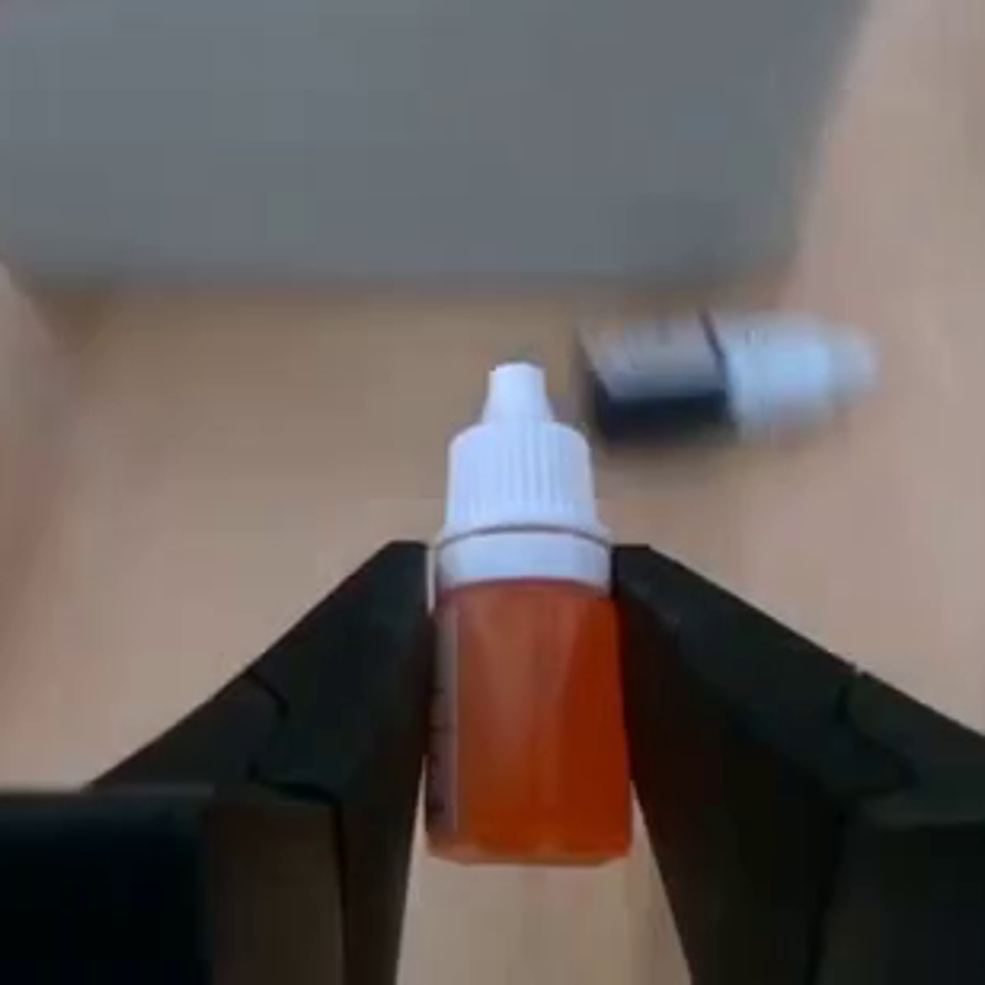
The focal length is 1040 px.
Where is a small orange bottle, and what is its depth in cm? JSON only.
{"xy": [529, 775], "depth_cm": 9.0}
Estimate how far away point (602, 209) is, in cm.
17.7
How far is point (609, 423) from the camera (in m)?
0.173
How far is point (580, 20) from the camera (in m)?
0.139
